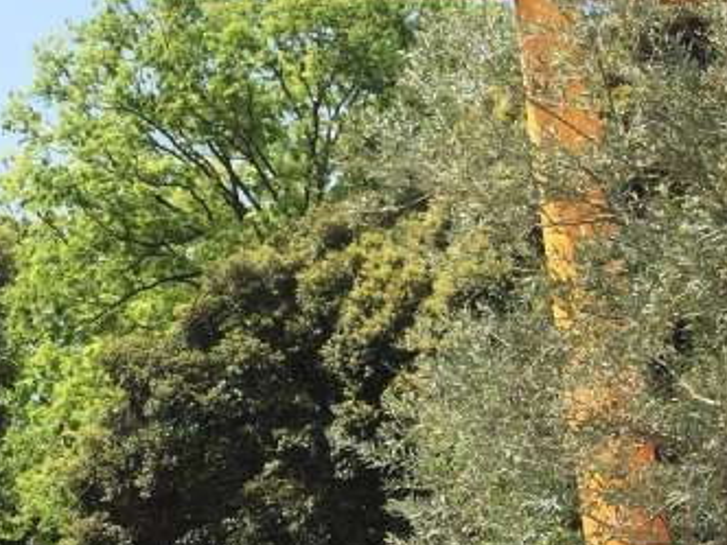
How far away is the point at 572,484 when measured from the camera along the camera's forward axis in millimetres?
8809

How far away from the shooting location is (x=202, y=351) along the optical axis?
813 inches

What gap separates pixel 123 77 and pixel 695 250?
20.5 meters

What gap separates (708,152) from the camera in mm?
7868

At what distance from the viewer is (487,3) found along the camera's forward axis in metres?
9.76

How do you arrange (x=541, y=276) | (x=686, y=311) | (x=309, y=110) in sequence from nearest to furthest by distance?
(x=686, y=311), (x=541, y=276), (x=309, y=110)

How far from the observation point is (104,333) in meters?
26.6

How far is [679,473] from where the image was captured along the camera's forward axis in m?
7.91

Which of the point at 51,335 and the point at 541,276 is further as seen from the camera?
the point at 51,335

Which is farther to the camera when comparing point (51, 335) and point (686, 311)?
point (51, 335)

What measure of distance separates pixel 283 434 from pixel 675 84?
12340mm

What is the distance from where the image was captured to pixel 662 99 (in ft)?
26.2

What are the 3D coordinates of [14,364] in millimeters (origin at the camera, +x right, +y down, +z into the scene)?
(-4240, 1131, 17212)

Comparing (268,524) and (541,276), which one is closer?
(541,276)

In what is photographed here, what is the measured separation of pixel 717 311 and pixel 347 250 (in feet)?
41.6

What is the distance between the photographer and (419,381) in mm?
10342

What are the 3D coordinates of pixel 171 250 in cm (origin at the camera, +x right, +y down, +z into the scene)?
(-359, -40, 2677)

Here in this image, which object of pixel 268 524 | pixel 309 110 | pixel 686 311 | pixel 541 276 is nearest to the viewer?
pixel 686 311

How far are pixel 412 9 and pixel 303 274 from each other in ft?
27.6

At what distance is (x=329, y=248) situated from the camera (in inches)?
815

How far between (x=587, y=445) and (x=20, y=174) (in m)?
20.6

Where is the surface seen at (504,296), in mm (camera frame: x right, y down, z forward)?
(990, 164, 10496)

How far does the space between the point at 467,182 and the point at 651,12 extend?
1465mm
